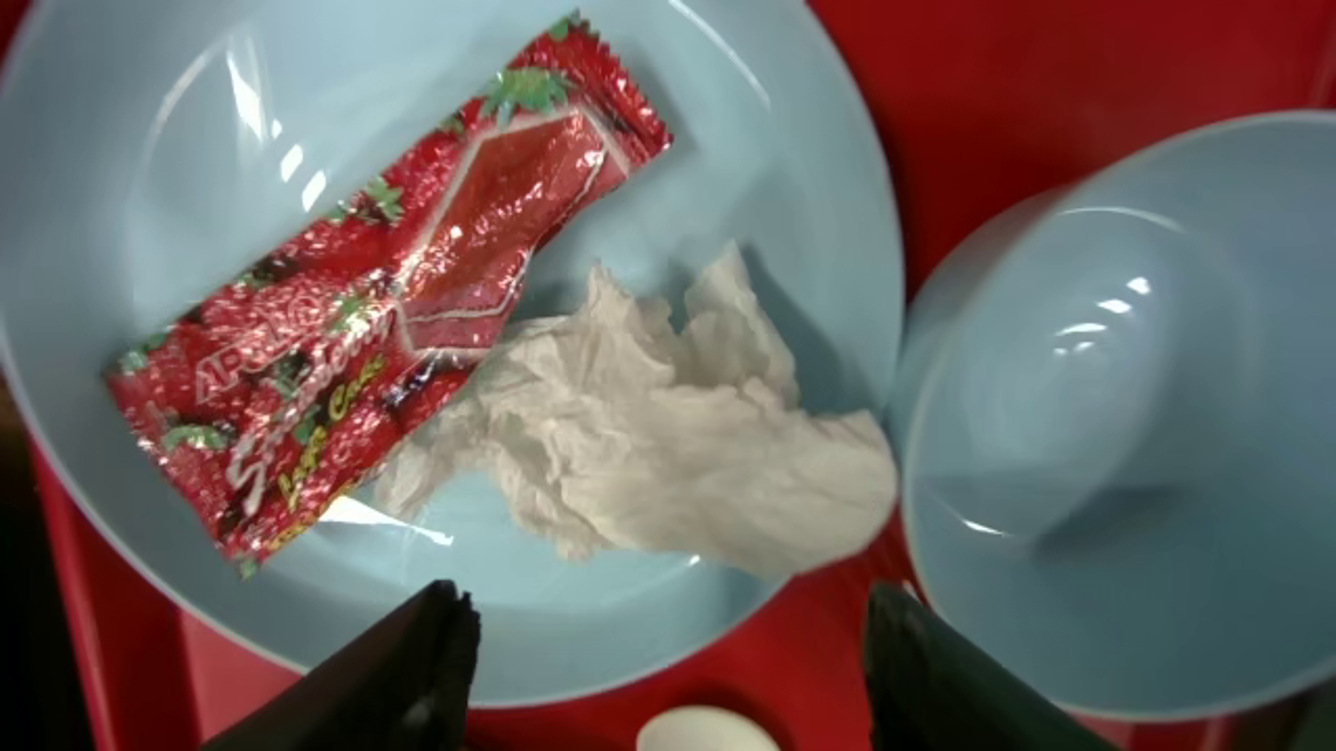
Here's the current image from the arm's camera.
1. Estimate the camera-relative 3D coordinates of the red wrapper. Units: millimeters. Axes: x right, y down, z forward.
(-85, 2, 147)
